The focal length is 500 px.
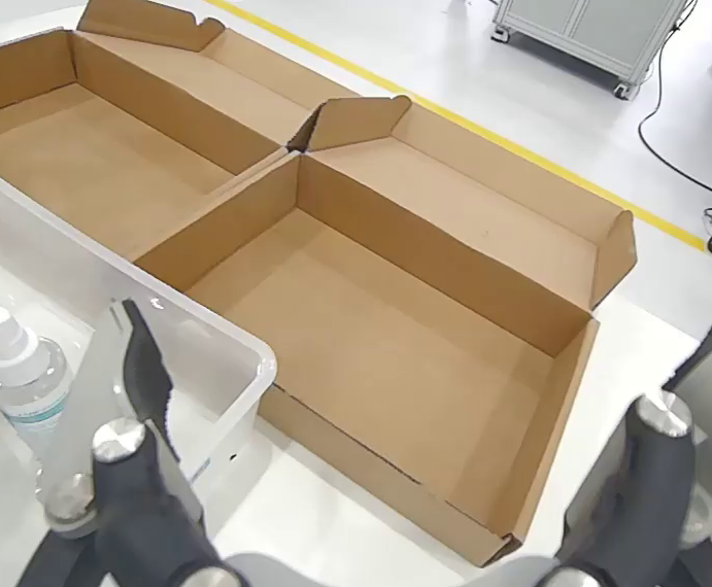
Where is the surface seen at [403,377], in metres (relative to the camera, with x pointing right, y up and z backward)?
(0.038, -0.072, -0.420)

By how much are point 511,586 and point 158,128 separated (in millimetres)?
613

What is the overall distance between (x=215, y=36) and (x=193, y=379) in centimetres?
58.6

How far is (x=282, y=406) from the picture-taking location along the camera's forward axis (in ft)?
1.111

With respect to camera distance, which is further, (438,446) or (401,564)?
(438,446)

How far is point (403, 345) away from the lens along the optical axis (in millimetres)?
442

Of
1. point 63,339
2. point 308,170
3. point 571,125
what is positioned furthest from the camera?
point 571,125

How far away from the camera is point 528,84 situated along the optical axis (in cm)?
238.1

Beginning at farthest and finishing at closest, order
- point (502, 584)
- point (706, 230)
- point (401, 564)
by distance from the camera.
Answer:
point (706, 230), point (401, 564), point (502, 584)

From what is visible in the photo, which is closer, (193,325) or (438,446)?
(193,325)

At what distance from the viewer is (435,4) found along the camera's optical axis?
2.902 metres

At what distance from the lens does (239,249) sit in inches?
19.01

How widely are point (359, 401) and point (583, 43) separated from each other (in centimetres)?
272.8

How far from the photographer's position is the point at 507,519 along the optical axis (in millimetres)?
319

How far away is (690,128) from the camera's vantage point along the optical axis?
2.441m

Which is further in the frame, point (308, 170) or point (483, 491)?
point (308, 170)

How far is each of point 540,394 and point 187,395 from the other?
11.49 inches

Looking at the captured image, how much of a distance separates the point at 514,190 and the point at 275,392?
1.381 ft

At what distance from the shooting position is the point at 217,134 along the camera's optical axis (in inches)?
20.88

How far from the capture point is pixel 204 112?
52.4 cm

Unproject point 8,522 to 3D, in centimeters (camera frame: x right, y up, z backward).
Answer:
(-21.1, -13.9, -31.8)

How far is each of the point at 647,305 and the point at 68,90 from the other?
1.547 m

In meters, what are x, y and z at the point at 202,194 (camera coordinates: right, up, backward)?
(-0.160, 0.102, -0.525)
